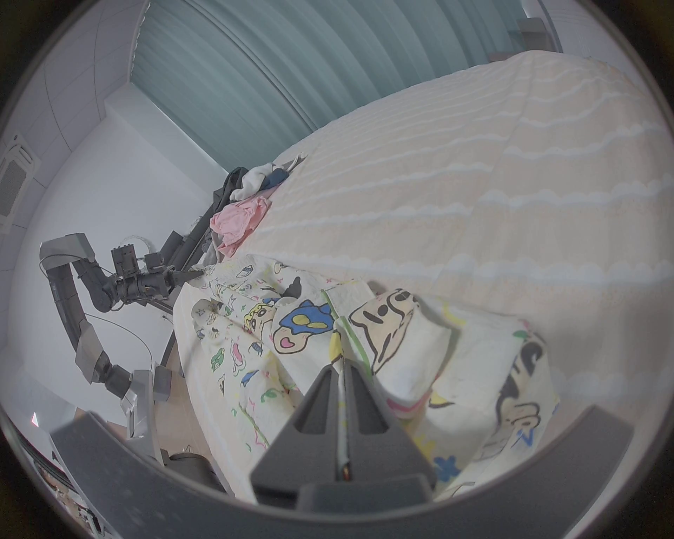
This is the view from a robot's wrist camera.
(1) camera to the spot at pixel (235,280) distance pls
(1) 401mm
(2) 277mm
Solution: 2
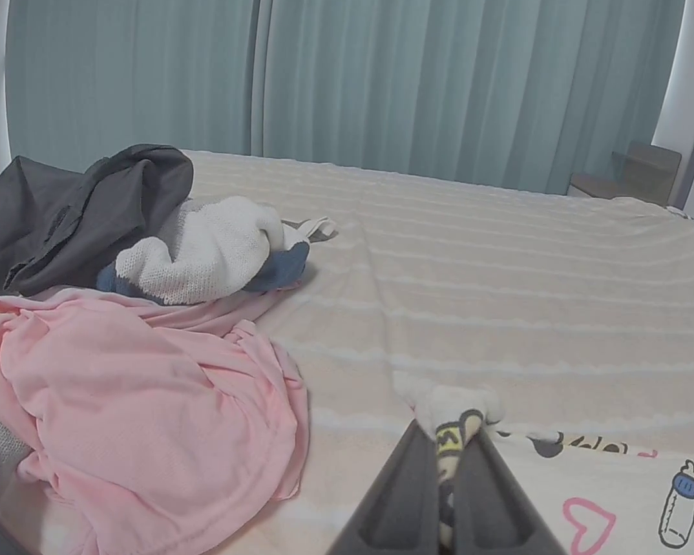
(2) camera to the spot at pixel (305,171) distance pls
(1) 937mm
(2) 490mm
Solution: 1
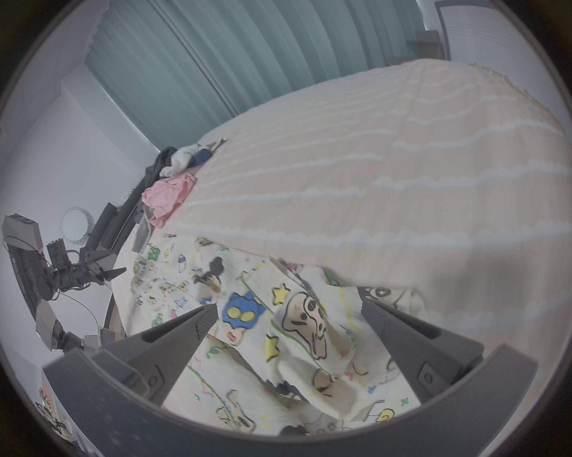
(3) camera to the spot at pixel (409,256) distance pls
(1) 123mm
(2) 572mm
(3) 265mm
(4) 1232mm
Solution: 1
